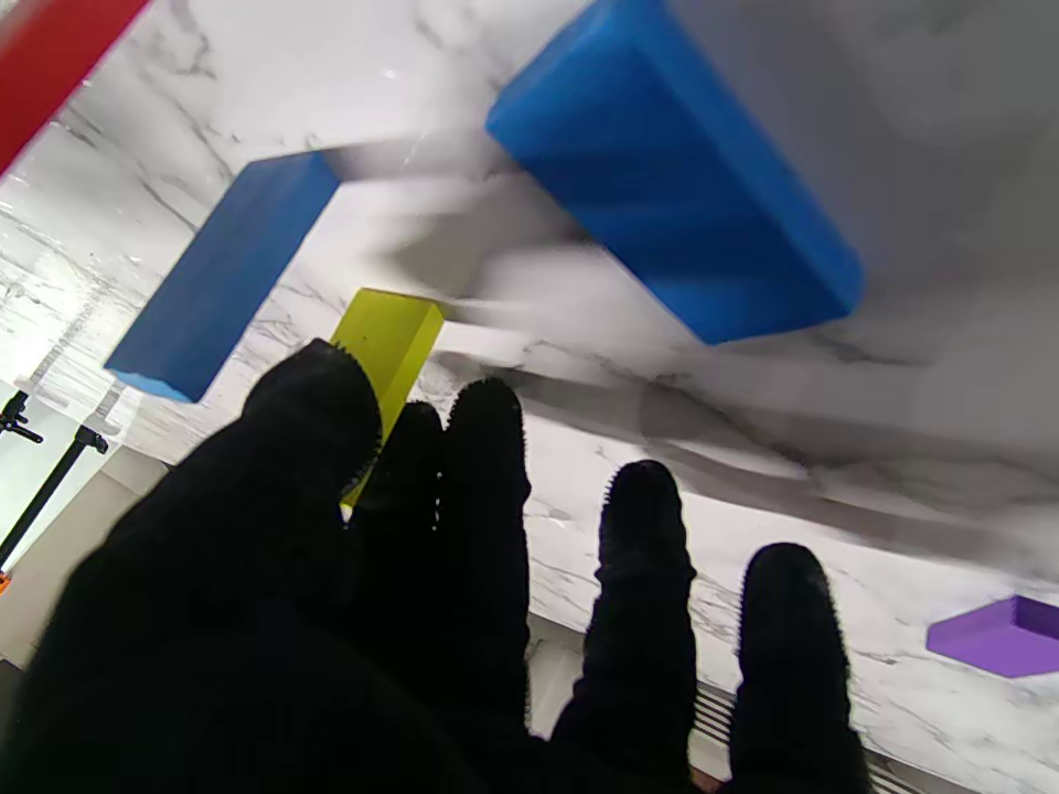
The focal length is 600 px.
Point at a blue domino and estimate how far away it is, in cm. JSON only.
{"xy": [620, 119], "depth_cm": 6.0}
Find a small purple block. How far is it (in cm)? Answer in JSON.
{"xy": [1017, 637], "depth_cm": 12.8}
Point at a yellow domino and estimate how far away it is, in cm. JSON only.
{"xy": [389, 326], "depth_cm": 12.3}
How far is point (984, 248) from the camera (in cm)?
6.2
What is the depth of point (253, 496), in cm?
7.1
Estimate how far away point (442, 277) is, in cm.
11.2
